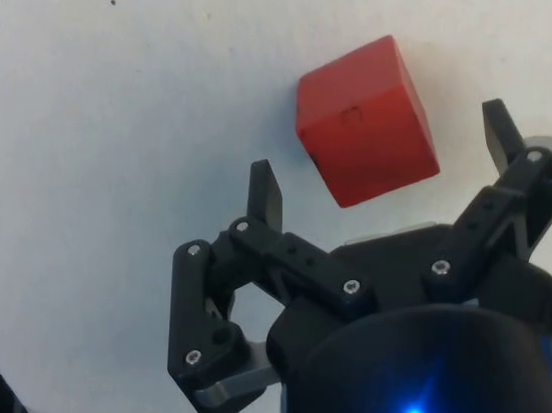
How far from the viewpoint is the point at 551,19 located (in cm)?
27.3

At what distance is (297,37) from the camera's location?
285mm

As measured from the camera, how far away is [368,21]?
27.8 centimetres

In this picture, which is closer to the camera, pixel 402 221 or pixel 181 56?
pixel 181 56

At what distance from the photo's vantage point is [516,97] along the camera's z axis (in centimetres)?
29.7

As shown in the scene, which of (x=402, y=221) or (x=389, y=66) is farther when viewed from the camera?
(x=402, y=221)

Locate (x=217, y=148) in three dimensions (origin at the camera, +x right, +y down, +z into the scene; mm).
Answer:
(-31, -31, 325)

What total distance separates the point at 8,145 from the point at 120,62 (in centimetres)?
8.4

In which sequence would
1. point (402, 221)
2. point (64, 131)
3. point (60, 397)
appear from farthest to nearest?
1. point (60, 397)
2. point (402, 221)
3. point (64, 131)

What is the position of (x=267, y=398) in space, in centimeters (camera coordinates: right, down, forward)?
(-0.6, 14.8, 46.5)

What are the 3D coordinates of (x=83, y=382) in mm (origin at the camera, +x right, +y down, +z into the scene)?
(-144, 133, 461)

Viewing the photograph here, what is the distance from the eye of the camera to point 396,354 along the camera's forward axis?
0.367ft

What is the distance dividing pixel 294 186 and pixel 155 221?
86 mm

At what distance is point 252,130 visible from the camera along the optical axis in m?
0.32

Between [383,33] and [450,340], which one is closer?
[450,340]

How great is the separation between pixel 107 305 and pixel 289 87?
0.20 meters

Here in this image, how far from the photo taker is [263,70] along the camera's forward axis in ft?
0.97

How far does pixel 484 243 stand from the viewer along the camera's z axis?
0.14 m

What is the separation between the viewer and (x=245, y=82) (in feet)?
0.99

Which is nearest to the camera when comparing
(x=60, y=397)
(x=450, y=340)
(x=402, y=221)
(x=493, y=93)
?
(x=450, y=340)

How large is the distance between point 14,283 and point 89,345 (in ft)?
0.23

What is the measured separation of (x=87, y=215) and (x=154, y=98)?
0.09 m

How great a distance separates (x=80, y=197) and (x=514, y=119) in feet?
0.78
